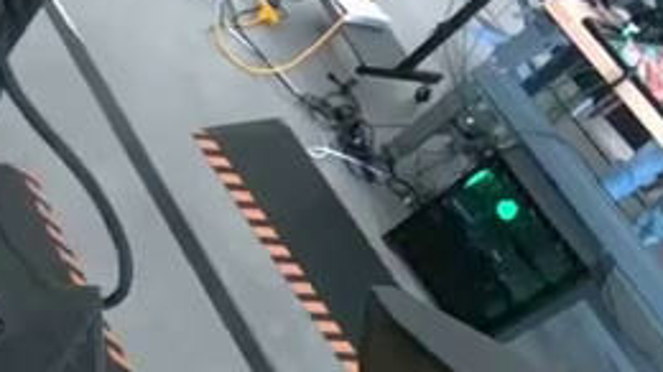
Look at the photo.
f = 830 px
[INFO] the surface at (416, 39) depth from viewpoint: 380 cm.
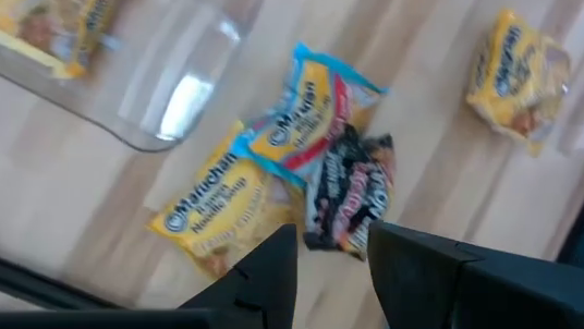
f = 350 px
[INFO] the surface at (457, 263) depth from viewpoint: 6 cm.
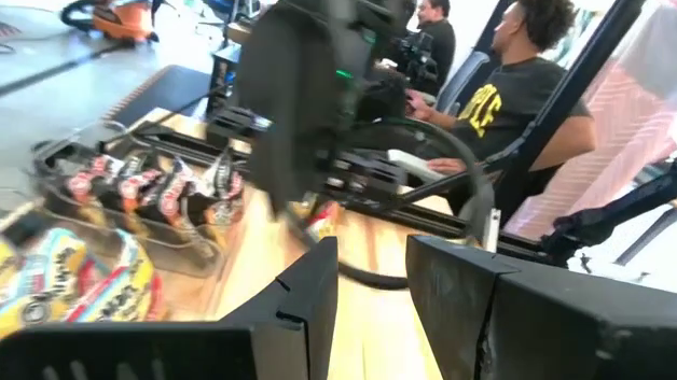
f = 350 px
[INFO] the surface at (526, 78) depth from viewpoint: 131 cm.
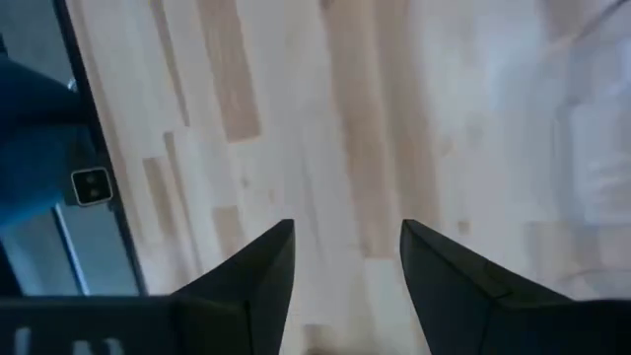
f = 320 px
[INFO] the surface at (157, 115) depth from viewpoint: 38 cm.
